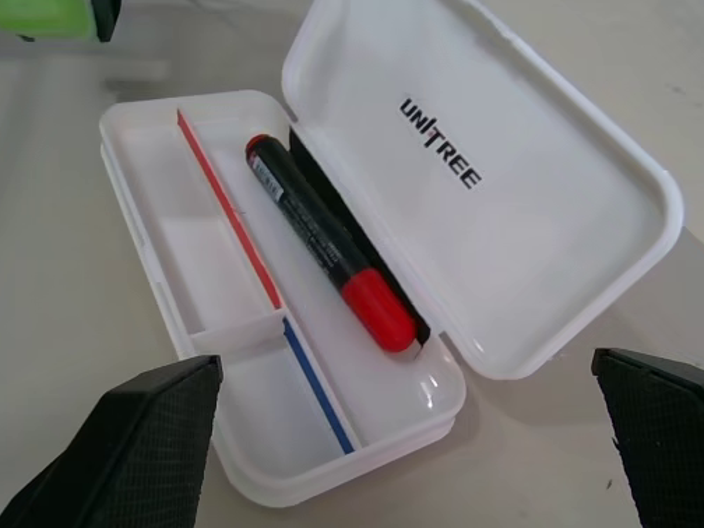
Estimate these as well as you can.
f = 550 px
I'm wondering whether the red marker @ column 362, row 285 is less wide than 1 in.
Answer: yes
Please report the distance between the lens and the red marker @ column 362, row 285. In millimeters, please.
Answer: 209 mm
